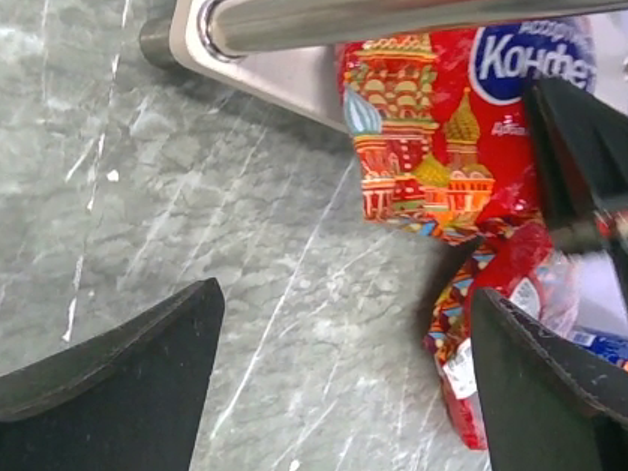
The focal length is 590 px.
the spot at (35, 312) z-depth: 0.296 m
nearer item, the spot at (284, 414) vs the spot at (594, 221): The spot at (594, 221)
the spot at (463, 338) farther than the spot at (373, 90) by: 0.153 m
the spot at (619, 23) z distance from camera: 0.724 m
